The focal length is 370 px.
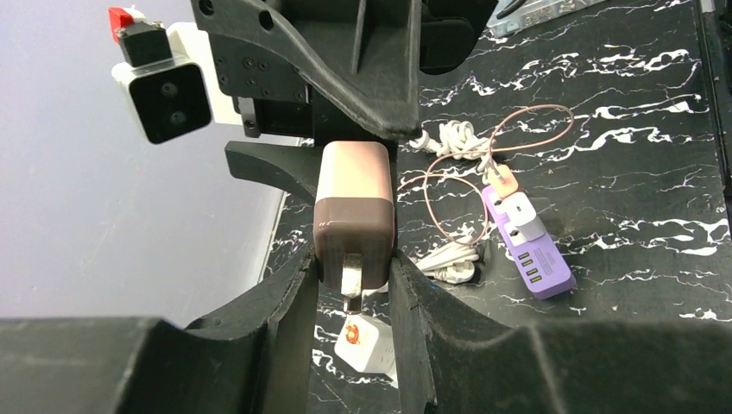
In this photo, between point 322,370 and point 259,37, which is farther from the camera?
point 322,370

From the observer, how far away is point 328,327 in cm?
61.2

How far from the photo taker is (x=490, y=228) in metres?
0.515

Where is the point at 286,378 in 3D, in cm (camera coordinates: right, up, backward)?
(-1.7, -4.0, -8.9)

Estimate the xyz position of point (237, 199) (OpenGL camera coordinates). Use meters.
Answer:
(-0.252, 0.022, -0.775)

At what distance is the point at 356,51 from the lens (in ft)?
0.454

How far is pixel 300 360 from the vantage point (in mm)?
110

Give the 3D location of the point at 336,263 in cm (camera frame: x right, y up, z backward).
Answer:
(-0.8, -1.8, -13.0)

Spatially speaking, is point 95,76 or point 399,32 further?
point 95,76

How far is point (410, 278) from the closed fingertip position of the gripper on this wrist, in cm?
4.5

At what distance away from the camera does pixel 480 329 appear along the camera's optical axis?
0.233 ft

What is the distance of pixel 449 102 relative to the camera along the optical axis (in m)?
0.656

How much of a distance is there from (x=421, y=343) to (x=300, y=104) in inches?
6.76

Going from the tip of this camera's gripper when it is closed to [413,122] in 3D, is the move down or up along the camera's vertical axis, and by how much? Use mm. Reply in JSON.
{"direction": "up", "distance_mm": 45}

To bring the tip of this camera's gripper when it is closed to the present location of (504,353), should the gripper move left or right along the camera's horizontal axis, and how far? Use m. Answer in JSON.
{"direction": "right", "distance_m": 0.019}

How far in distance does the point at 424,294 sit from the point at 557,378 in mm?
62

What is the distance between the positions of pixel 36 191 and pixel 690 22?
35.71 inches

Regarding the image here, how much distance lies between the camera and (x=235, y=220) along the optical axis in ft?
2.515

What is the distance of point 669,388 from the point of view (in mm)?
30

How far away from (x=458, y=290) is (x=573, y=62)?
375mm

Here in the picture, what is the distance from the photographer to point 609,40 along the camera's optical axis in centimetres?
52.3

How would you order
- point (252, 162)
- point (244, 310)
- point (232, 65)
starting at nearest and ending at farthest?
point (244, 310) → point (232, 65) → point (252, 162)

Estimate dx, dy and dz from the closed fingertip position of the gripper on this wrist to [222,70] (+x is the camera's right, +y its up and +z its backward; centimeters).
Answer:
(-6.9, 9.1, -4.4)

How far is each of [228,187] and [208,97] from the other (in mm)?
563

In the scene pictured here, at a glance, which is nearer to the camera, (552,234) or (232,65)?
(232,65)

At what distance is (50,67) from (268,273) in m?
0.487

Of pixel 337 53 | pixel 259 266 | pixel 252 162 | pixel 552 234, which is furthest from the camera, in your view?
pixel 259 266
